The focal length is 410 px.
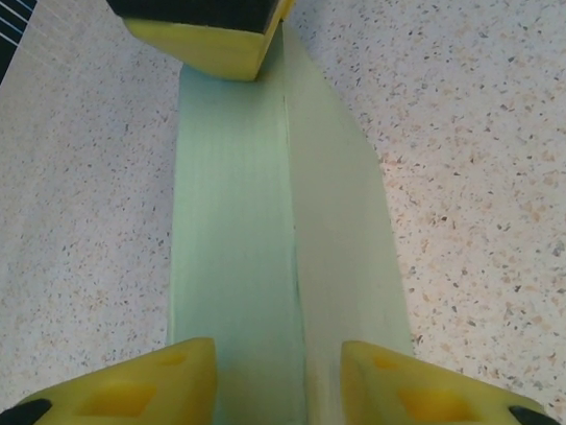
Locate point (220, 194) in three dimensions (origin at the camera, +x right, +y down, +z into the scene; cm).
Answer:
(-1.7, -0.5, 10.8)

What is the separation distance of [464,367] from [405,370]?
0.339 ft

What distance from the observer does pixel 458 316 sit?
16.8 cm

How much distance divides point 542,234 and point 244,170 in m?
0.128

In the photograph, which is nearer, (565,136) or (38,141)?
(565,136)

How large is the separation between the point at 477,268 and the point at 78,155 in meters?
0.327

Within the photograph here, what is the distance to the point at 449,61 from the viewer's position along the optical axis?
20.9 centimetres

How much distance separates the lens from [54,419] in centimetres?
5.9

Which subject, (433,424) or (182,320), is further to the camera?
(182,320)

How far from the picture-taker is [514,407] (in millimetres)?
63

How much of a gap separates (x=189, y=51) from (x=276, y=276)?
59 millimetres

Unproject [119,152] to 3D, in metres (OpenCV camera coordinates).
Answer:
(-0.132, -0.048, 0.323)

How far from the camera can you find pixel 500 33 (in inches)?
7.90

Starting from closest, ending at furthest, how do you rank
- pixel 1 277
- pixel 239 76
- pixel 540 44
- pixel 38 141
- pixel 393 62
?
pixel 239 76 < pixel 540 44 < pixel 393 62 < pixel 1 277 < pixel 38 141

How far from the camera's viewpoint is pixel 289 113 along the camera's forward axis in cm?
11.1

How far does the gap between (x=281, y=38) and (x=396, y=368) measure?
9.6 cm

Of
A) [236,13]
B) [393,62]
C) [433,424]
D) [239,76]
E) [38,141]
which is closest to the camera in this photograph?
[433,424]

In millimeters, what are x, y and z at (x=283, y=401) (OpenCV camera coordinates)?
(0, 39, 84)

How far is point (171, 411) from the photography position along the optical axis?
63mm

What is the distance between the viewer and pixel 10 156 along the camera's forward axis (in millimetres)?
416

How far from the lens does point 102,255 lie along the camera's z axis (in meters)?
0.290

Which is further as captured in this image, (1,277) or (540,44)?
(1,277)

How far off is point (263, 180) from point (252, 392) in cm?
5.0
